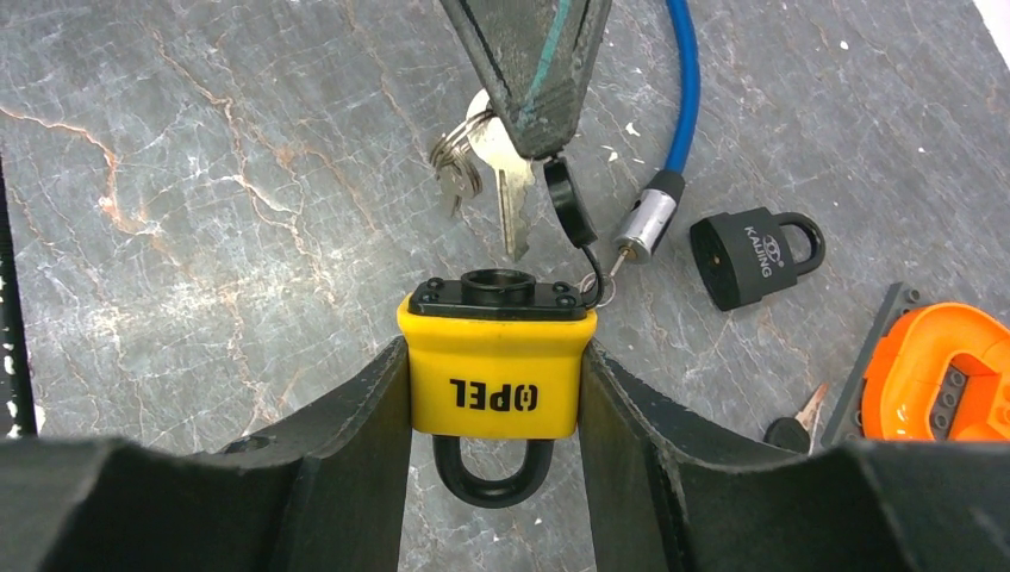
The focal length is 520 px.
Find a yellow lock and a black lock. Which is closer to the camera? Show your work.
Yellow lock: pixel (494, 384), depth ≈ 12.6 cm
Black lock: pixel (758, 254), depth ≈ 30.2 cm
Comparison: 12.6 < 30.2
Closer: yellow lock
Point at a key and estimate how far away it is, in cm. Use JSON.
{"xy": [512, 197], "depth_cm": 12.0}
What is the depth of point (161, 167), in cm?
27.7
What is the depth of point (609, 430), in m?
0.097
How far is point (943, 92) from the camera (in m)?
0.401
